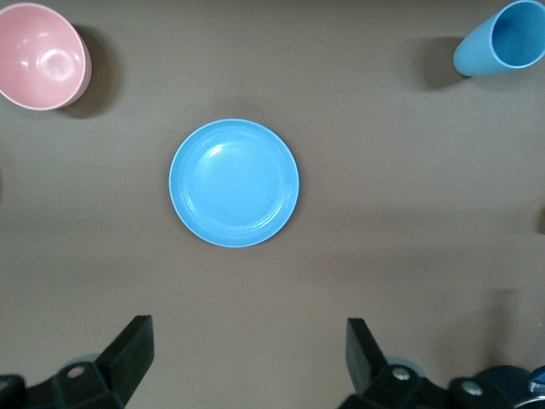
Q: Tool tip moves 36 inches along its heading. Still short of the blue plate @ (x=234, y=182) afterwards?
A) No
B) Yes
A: A)
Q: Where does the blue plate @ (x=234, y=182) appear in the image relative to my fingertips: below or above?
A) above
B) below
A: A)
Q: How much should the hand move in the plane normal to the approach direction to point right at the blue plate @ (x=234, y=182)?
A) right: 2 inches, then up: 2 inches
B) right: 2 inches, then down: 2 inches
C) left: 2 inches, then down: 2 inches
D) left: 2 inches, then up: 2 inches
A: D)
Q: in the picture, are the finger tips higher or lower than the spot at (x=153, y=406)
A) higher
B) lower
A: A)
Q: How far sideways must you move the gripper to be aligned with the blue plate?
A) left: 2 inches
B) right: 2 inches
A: A)
